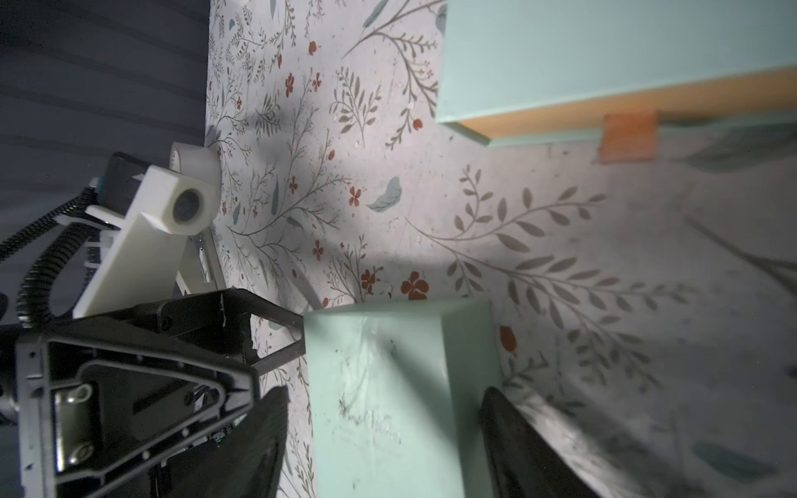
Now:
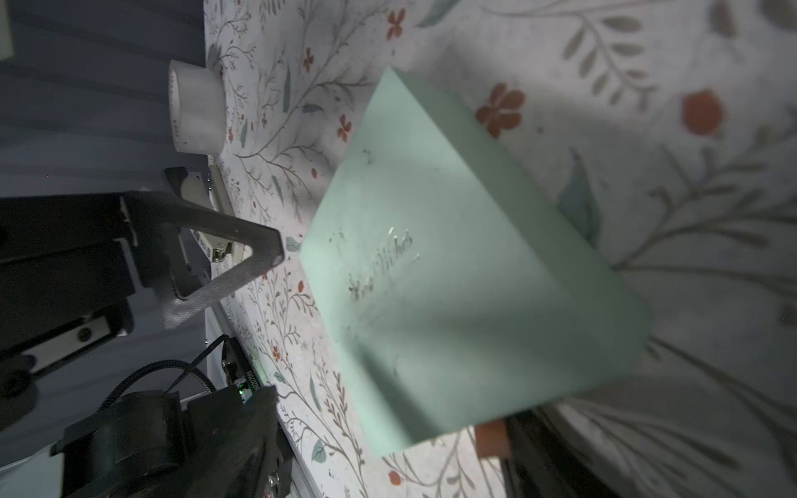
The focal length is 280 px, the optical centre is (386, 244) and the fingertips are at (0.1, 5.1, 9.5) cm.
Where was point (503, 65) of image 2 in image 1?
[417, 261]
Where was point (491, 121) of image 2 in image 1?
[410, 293]
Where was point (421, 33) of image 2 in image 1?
[370, 212]
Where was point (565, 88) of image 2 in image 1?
[448, 293]
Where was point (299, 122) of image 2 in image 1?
[284, 228]
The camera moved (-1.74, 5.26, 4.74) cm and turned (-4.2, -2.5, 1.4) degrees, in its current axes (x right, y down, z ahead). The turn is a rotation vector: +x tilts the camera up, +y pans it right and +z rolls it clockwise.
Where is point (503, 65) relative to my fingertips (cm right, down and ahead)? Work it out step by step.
Match in image 1: (417, 261)
Lens distortion: small, but non-square pixels can throw off triangulation
Depth by eye ≈ 9.3 cm
Right of the camera ≈ 3.9 cm
Down from the camera ≈ -5.5 cm
Offset = (right, down, depth) − fingertips = (3.9, -5.5, 9.3) − (0.1, 5.1, 9.5) = (3.8, -10.6, -0.2) cm
Is that point where the fingertips would close? no
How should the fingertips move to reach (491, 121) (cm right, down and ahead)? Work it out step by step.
Match in image 1: (410, 293)
Lens distortion: small, but non-square pixels can throw off triangulation
Depth by eye ≈ 9.7 cm
Right of the camera ≈ 3.6 cm
Down from the camera ≈ -4.0 cm
Offset = (right, down, depth) − fingertips = (3.6, -4.0, 9.7) − (0.1, 5.1, 9.5) = (3.5, -9.1, 0.2) cm
Is that point where the fingertips would close? no
